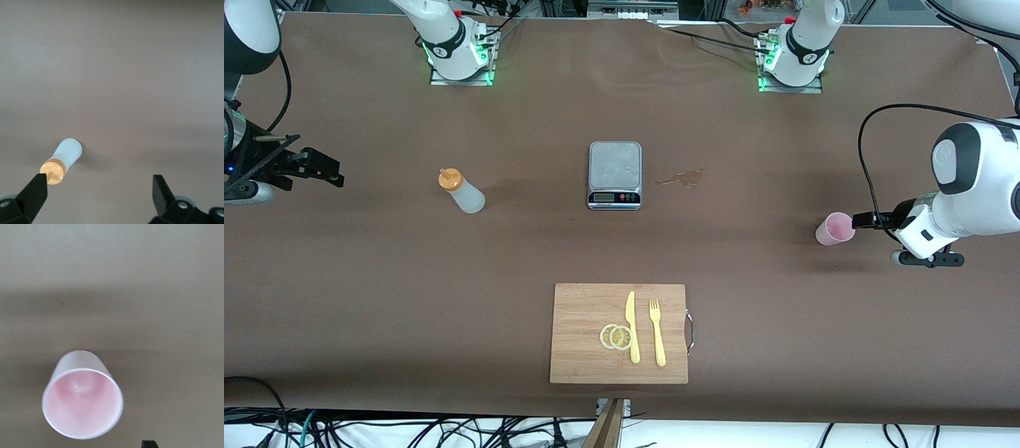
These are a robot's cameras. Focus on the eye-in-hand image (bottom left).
- How far ahead of your fingertips is the cup seen at column 82, row 398, counting only the way the gripper faces?
- 16 cm.
- Should the TCP slide left or right to align with the cup seen at column 82, row 398?
- Right.
